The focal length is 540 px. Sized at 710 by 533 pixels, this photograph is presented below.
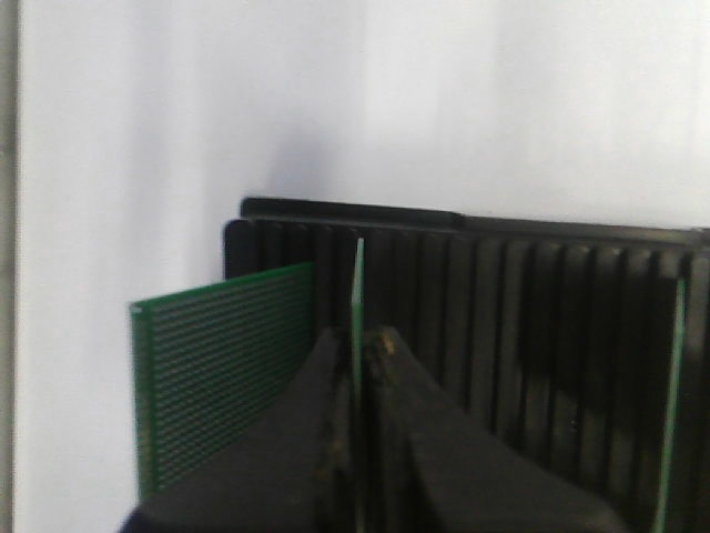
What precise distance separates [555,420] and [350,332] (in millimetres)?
102

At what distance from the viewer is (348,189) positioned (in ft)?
0.757

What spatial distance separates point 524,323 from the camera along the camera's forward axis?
186mm

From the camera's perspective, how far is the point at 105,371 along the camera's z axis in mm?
253

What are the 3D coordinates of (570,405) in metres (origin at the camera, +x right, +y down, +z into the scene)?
(0.073, 0.056, 0.187)

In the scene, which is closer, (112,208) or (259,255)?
(259,255)

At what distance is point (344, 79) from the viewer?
23.0 centimetres

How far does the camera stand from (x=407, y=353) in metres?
0.110

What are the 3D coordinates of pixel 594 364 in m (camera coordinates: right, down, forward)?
(0.080, 0.041, 0.183)

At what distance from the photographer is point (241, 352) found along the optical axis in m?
0.168

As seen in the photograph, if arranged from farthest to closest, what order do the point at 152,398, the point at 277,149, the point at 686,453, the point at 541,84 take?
1. the point at 277,149
2. the point at 541,84
3. the point at 686,453
4. the point at 152,398

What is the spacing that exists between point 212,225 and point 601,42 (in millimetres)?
176

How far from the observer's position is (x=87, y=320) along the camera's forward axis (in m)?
0.254

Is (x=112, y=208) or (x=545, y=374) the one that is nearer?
(x=545, y=374)

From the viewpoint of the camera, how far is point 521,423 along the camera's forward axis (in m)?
0.191

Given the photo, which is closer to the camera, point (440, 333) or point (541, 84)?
point (440, 333)

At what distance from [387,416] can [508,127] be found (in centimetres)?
16.1

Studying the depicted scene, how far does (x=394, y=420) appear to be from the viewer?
8.3cm

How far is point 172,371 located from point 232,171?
11.5 centimetres

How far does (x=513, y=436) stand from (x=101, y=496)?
0.191 m

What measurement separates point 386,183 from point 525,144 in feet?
0.188

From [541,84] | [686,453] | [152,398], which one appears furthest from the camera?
[541,84]

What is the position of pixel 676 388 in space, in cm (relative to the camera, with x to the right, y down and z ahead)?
(10.5, 4.8, 17.9)
